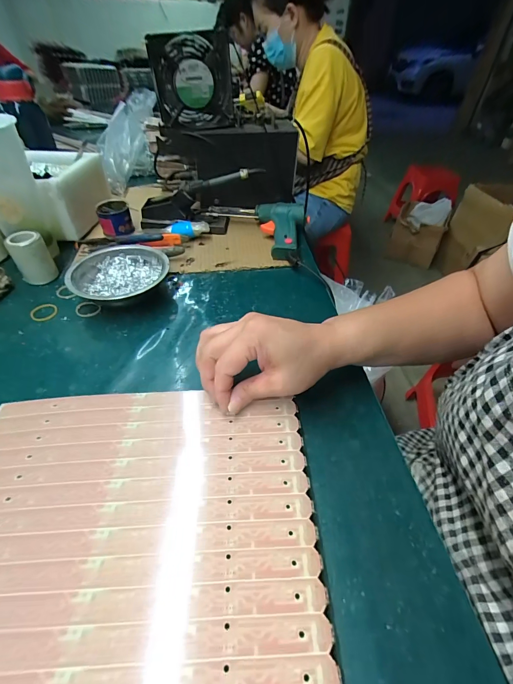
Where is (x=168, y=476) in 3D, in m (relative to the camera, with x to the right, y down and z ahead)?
(-0.069, 0.105, 0.252)

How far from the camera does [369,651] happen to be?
192mm

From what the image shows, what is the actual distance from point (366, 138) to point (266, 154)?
76.2 centimetres

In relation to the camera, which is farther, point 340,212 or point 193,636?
point 340,212

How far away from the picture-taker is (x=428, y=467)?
1.147ft

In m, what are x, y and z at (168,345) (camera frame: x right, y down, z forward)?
(-0.104, 0.004, 0.381)

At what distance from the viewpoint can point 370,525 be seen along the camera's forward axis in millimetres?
241

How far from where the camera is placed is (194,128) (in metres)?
0.545

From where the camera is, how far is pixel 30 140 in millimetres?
658

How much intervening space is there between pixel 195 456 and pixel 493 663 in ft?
0.735

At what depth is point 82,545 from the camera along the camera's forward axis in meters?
0.218

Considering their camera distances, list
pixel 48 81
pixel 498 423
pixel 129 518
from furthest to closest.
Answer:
pixel 48 81 > pixel 129 518 > pixel 498 423

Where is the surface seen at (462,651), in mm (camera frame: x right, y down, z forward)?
(124, 185, 193)

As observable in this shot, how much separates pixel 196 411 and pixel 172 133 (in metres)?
0.477

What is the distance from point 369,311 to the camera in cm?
32.0

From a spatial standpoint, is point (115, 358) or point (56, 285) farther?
point (56, 285)

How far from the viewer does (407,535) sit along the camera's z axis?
0.235m

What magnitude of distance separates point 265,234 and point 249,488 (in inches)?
17.19

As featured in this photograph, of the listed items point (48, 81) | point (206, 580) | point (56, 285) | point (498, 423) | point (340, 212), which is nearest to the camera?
point (498, 423)

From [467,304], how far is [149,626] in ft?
1.217

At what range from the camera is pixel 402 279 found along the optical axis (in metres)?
1.993

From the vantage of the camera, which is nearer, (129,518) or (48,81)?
(129,518)

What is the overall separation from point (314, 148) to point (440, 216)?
1.346m
